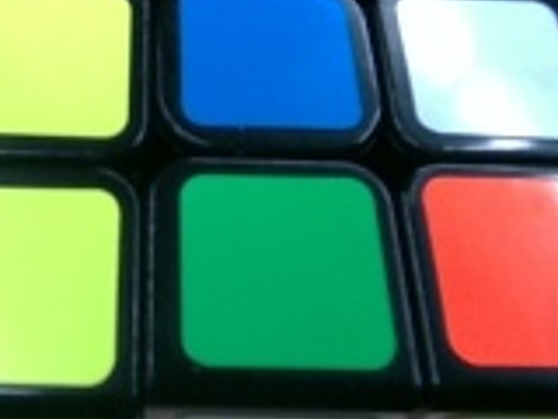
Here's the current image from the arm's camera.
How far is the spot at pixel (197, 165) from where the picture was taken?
6.9 cm
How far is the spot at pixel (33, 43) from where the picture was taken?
7.1 cm
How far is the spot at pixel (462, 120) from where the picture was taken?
7.6 cm
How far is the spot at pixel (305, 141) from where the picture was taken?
7.2 cm
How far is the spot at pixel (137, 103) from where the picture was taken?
7.1 cm
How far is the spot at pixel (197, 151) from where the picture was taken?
7.1 cm
